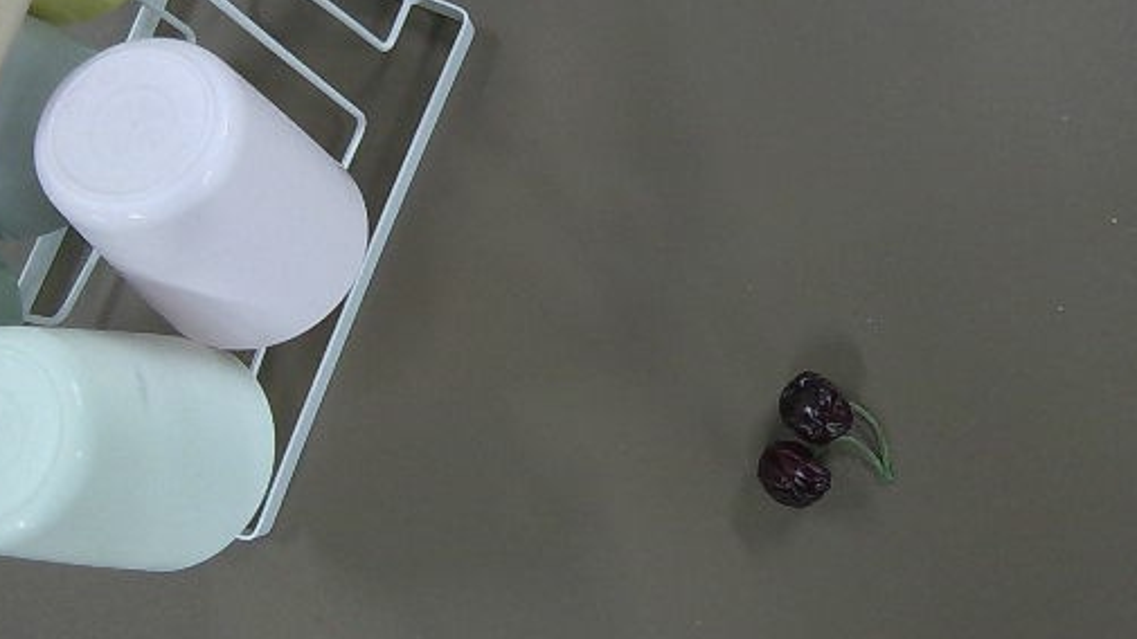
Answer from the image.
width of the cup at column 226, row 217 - 2.4 inches
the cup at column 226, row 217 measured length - 3.9 inches
